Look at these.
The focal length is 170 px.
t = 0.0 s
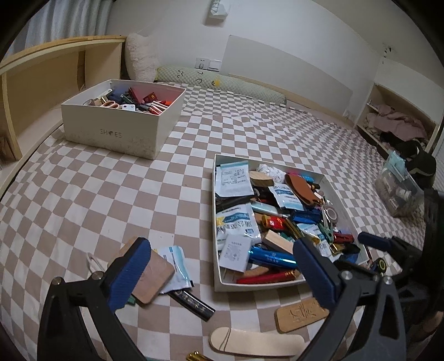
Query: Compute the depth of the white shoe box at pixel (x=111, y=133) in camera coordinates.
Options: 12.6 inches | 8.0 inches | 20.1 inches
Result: 12.6 inches
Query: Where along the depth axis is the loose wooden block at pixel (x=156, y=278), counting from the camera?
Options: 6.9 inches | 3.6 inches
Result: 6.9 inches
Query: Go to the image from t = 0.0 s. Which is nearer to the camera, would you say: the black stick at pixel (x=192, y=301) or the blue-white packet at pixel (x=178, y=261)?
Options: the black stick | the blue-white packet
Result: the black stick
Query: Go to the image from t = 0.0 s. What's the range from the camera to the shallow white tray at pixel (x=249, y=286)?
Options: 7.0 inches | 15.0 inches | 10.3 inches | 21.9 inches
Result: 7.0 inches
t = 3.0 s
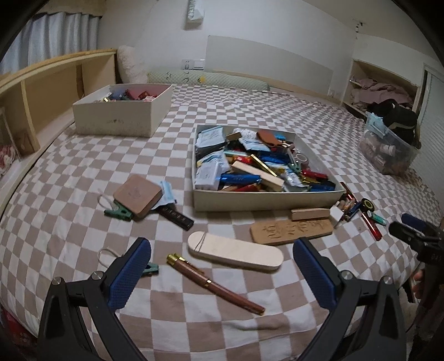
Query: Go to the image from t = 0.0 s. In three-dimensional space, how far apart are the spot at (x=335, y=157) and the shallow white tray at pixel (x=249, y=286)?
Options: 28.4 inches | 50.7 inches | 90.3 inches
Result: 28.4 inches
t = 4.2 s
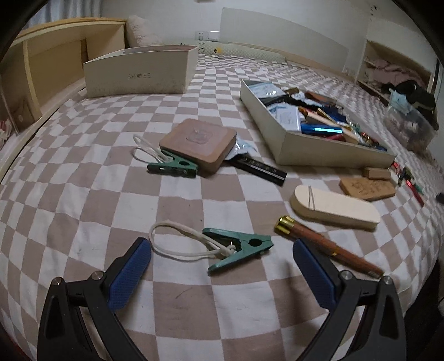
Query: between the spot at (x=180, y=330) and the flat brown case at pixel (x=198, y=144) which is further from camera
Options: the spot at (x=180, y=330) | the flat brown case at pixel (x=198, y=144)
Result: the flat brown case at pixel (x=198, y=144)
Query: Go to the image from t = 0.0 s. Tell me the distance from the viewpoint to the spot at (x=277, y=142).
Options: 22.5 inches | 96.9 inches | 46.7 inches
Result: 22.5 inches
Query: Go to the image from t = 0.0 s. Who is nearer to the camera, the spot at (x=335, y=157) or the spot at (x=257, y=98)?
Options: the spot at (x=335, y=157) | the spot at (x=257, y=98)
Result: the spot at (x=335, y=157)
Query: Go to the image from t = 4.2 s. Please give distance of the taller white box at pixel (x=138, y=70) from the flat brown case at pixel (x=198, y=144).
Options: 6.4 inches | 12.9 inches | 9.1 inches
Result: 12.9 inches
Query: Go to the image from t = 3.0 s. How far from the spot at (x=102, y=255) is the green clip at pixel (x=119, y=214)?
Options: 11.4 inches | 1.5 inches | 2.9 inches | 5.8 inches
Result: 2.9 inches
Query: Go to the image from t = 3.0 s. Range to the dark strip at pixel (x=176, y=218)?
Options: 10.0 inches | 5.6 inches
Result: 10.0 inches
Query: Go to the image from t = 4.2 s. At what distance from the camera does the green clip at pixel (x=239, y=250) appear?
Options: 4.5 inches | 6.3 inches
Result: 4.5 inches
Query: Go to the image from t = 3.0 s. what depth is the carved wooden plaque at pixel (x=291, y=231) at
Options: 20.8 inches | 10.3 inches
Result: 10.3 inches
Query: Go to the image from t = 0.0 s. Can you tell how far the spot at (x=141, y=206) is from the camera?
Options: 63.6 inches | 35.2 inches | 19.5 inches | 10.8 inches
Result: 10.8 inches
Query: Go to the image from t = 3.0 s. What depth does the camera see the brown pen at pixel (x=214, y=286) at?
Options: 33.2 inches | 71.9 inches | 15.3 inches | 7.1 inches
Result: 7.1 inches
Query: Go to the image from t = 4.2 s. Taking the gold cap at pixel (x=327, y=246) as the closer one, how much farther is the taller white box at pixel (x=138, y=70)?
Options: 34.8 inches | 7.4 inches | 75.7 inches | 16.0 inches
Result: 7.4 inches
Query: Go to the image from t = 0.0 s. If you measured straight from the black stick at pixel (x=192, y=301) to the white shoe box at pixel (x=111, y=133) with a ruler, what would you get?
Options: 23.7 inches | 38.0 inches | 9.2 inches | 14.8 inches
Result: 14.8 inches
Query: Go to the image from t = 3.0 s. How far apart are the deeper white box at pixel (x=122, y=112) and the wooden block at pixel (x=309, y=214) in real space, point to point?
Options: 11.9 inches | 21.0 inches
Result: 21.0 inches
